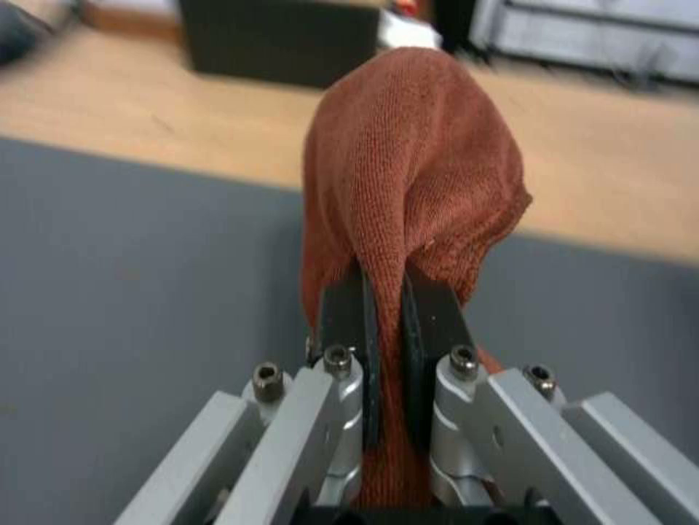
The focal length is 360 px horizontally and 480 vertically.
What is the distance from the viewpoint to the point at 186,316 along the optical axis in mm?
251

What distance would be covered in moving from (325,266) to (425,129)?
5.8 centimetres

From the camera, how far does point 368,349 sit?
0.094m

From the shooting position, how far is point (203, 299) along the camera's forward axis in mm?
260

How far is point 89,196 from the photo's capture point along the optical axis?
0.309 metres

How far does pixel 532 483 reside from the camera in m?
0.066

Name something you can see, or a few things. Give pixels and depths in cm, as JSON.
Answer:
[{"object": "towel", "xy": [408, 167], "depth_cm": 13.1}]

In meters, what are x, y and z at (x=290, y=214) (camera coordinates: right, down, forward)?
(-0.052, -0.032, 0.313)

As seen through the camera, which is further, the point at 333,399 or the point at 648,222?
the point at 648,222

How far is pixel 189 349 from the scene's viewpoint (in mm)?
239

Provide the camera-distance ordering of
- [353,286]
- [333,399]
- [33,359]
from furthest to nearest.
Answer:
[33,359] > [353,286] > [333,399]

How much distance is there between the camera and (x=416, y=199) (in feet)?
0.450

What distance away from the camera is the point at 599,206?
35.2 centimetres

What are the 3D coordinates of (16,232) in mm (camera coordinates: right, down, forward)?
(-264, -18, 283)

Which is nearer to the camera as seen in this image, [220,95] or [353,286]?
[353,286]

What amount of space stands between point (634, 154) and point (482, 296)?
0.924ft

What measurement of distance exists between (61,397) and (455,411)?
243 millimetres
